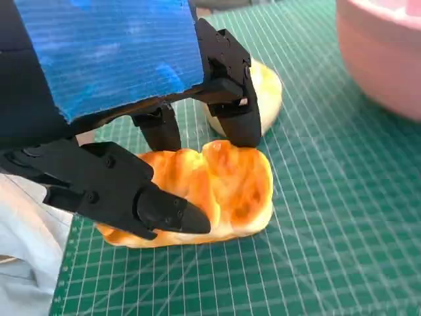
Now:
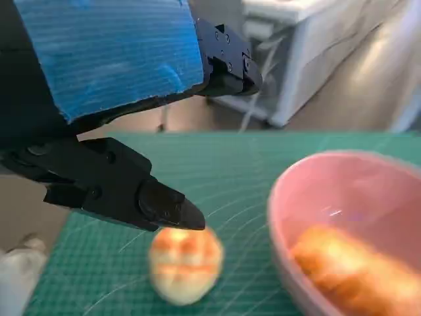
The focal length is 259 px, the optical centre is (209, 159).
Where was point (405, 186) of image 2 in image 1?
out of view
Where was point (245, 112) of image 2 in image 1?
hidden
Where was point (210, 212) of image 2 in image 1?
hidden
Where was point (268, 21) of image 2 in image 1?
out of view
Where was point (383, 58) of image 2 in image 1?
out of view
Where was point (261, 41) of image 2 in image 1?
out of view
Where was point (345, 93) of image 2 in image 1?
out of view
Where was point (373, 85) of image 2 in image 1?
out of view
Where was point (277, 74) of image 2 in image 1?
out of view
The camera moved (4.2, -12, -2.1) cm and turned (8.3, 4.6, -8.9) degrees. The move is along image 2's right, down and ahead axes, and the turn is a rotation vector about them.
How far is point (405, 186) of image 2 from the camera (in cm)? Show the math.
Match in image 1: out of view, so can't triangulate
Estimated depth ≈ 26.8 cm
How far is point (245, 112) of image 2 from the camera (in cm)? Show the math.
Match in image 1: hidden, so can't triangulate
Estimated depth ≈ 160.0 cm
